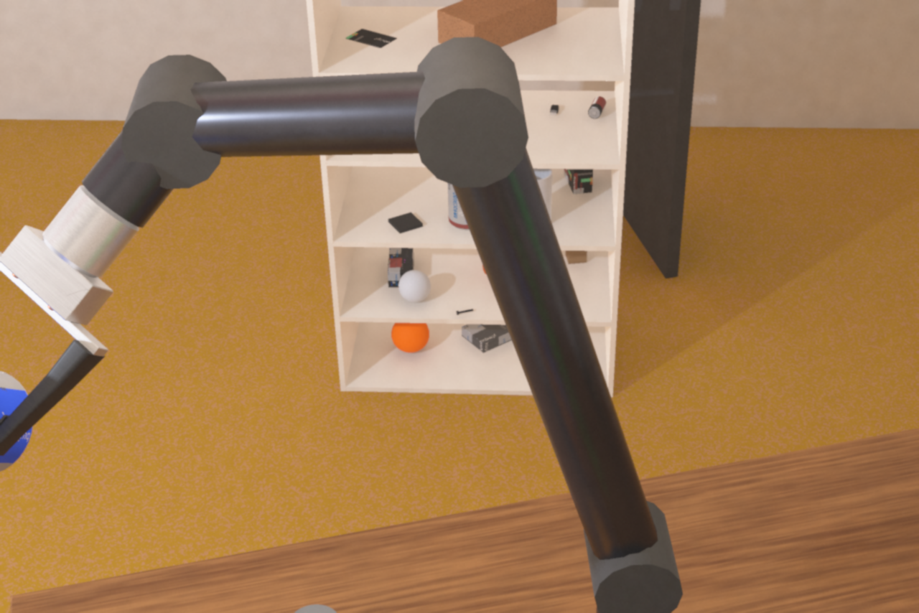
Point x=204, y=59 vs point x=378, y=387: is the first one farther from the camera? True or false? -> True
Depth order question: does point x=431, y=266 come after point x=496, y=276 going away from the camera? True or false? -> True
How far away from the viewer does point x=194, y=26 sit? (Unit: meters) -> ~3.82 metres
